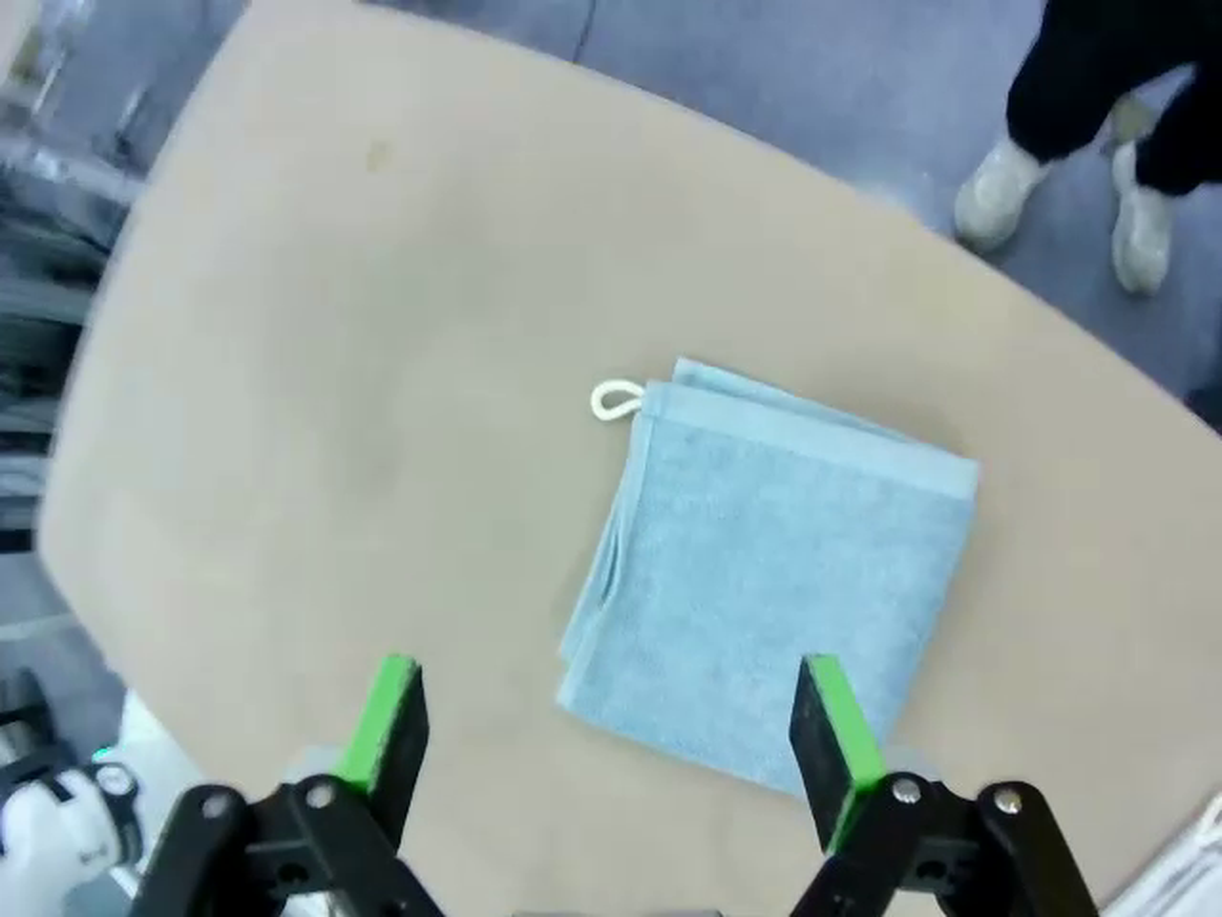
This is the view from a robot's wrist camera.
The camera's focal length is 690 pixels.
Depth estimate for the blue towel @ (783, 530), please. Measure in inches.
13.2 inches
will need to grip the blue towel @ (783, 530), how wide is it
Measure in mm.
177 millimetres
